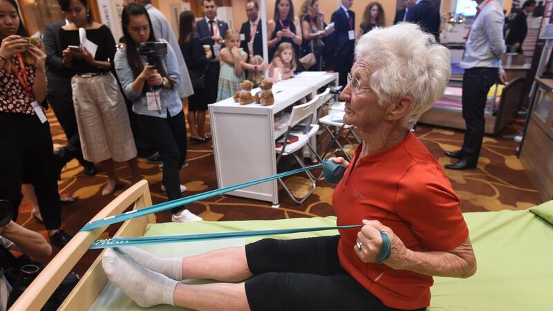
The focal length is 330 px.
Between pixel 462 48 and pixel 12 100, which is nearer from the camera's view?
pixel 12 100

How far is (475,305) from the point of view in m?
1.31

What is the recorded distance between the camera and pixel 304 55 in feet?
15.8

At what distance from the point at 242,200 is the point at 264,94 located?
1.01 meters

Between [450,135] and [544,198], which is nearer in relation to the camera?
[544,198]

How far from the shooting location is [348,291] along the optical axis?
111cm

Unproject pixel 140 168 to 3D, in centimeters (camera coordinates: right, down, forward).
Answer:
(-157, 16, 379)

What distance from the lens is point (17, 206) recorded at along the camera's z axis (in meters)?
2.03

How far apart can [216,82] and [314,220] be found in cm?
287

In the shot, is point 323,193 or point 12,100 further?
point 323,193

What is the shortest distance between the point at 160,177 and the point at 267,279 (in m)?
2.65

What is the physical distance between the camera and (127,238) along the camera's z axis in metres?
1.17

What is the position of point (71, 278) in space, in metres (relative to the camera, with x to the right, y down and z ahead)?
(-0.83, 0.50, 1.33)

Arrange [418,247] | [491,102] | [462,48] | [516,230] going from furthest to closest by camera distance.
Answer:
[462,48]
[491,102]
[516,230]
[418,247]

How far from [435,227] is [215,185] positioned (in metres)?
2.63

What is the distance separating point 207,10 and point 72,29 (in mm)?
1741

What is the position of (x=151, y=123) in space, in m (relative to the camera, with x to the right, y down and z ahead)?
(-0.93, -0.24, 2.42)

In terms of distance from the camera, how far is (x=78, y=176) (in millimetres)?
3604

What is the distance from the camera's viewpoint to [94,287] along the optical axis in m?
1.30

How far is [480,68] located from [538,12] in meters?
3.85

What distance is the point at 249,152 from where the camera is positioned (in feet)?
9.23

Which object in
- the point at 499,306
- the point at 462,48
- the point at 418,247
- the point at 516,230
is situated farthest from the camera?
the point at 462,48

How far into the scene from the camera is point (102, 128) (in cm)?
284
